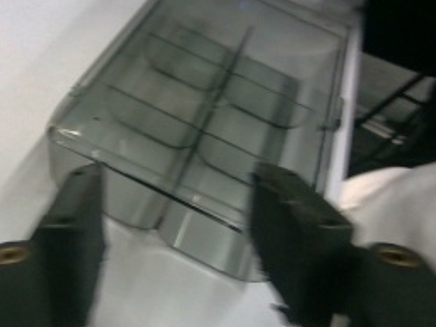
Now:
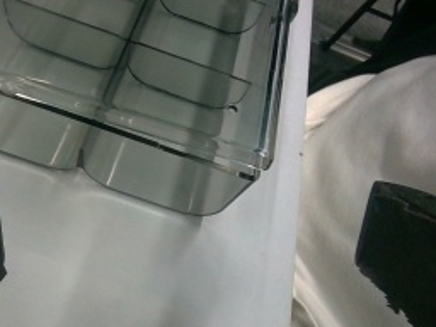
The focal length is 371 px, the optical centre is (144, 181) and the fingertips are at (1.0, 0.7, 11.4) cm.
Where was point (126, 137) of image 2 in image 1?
[191, 209]
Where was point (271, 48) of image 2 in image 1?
[318, 151]
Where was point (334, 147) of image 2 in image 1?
[363, 234]
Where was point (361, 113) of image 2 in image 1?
[390, 206]
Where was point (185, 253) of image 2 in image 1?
[231, 311]
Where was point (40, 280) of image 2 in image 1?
[113, 316]
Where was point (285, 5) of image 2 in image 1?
[330, 117]
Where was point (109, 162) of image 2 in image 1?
[177, 227]
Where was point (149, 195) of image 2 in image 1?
[207, 259]
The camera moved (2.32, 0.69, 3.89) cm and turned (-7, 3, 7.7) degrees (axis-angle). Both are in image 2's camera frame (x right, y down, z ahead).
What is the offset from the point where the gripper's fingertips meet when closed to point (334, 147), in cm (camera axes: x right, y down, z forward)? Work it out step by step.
Same point in image 1: (363, 234)
Lens distortion: small, but the parallax is too slight for a reliable depth
Estimated depth ≈ 24.7 cm
Right of the camera = (x - centre x) × depth / focal length = (334 - 144) × 24.7 / 371 = 12.6 cm
Down from the camera = (y - centre y) × depth / focal length = (147 - 181) × 24.7 / 371 = -2.3 cm
Offset = (right, down, depth) - fingertips = (12.6, -2.3, 24.7) - (1.0, 0.7, 11.4) = (11.6, -3.0, 13.3) cm
If I closed now, would that point be between the fingertips? no
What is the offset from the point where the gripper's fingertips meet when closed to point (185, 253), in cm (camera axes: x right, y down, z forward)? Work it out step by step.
Same point in image 1: (231, 311)
Lens distortion: small
With the camera's turn undone = (231, 311) rotated by (7, -3, -7.7) degrees = (221, 250)
Shift in x = 221 - 185 = 36 px
Pixels from centre = 221 - 144 = 77 px
Depth = (focal length × move right - pixels from centre × move ahead) / shift = (371 × 2.32 - 77 × 3.89) / 36 = (860.72 - 299.53) / 36 = 561.19 / 36 = 15.6 cm
Right of the camera = (x - centre x) × depth / focal length = (185 - 144) × 15.6 / 371 = 1.7 cm
Down from the camera = (y - centre y) × depth / focal length = (253 - 181) × 15.6 / 371 = 3.0 cm
Offset = (right, down, depth) - fingertips = (1.7, 3.0, 15.6) - (1.0, 0.7, 11.4) = (0.7, 2.3, 4.2) cm
If I closed now, would that point be between the fingertips? no
